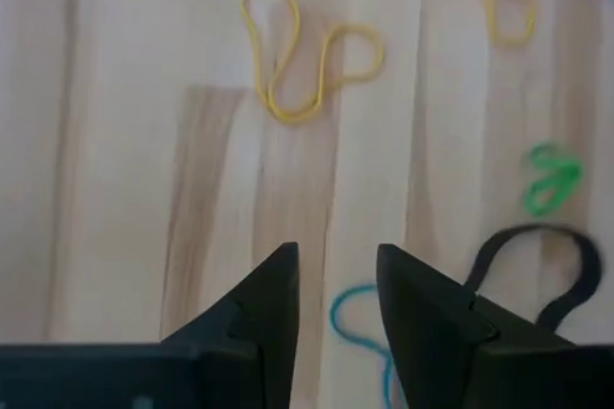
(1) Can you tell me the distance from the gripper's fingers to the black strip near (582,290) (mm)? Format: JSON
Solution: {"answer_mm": 220}
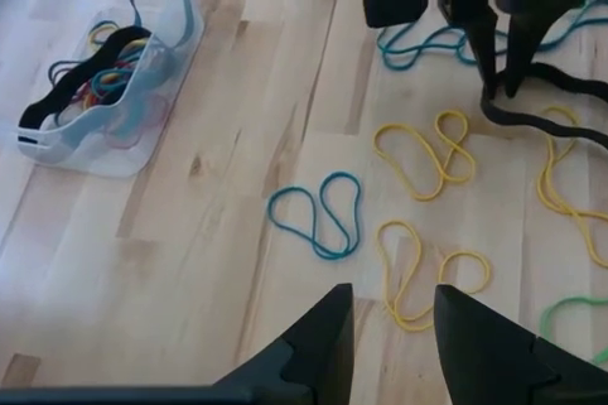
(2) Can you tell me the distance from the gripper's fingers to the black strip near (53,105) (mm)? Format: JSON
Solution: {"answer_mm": 374}
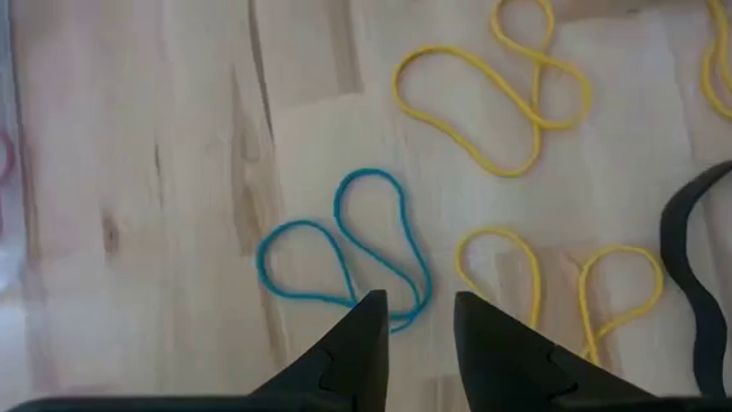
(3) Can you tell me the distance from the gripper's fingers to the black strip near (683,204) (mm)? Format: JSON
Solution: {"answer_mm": 130}
